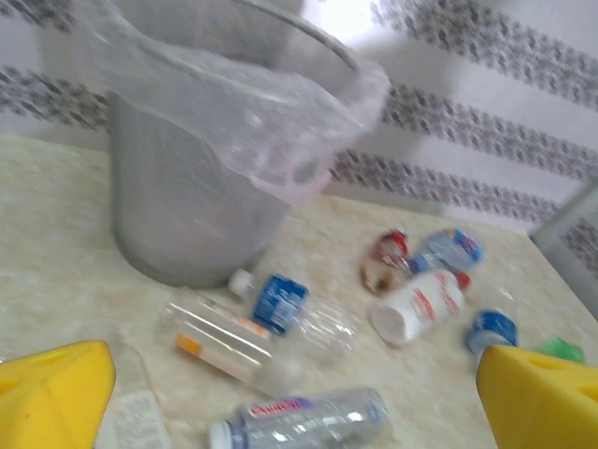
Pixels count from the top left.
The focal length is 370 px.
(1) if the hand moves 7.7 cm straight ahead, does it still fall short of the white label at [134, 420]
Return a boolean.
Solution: True
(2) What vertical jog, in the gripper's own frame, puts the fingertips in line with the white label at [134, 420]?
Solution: 18.6 cm down
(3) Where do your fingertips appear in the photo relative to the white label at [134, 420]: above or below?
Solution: Above
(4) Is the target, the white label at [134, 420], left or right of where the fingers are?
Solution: left
